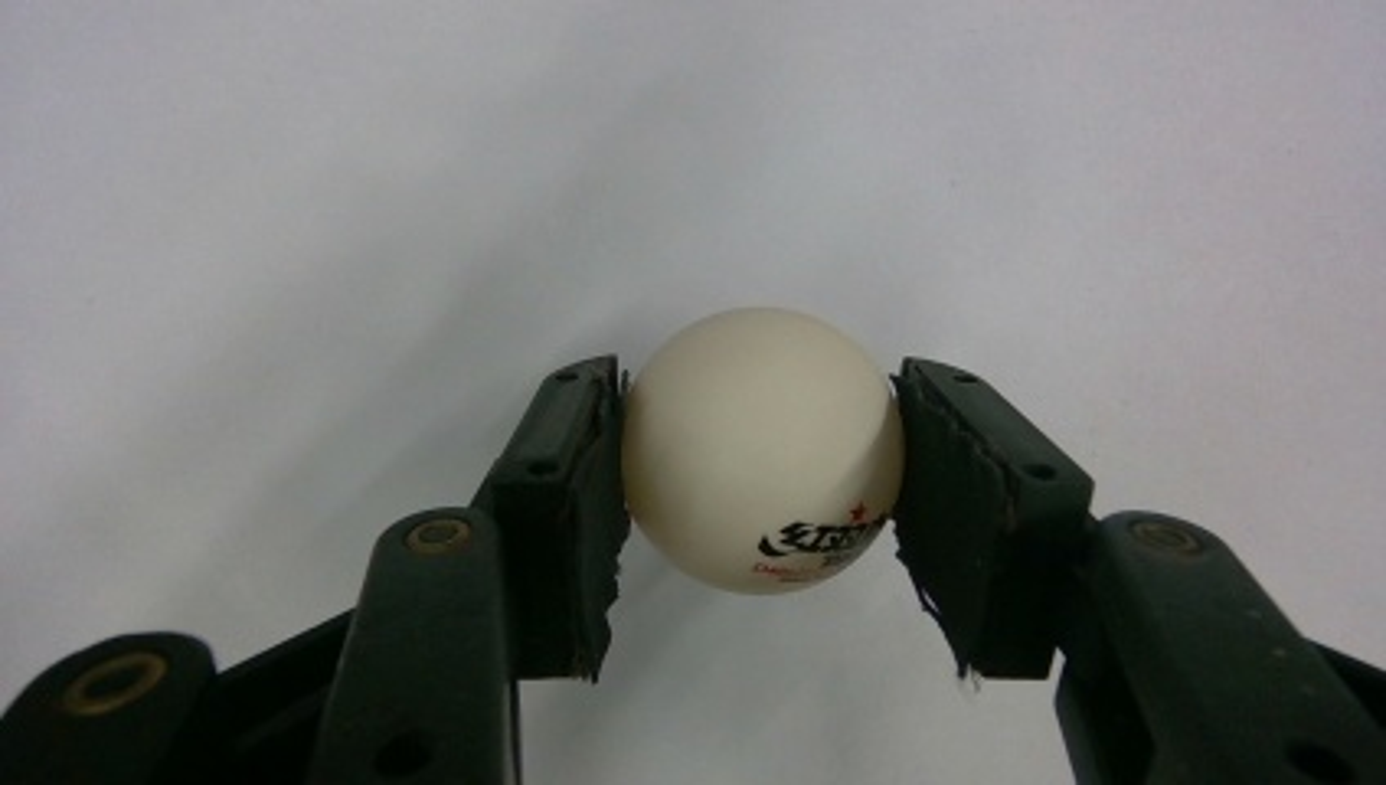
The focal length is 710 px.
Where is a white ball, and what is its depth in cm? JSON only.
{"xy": [763, 436], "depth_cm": 7.7}
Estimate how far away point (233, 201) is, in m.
0.161
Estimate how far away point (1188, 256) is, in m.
0.159
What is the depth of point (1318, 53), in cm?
16.3
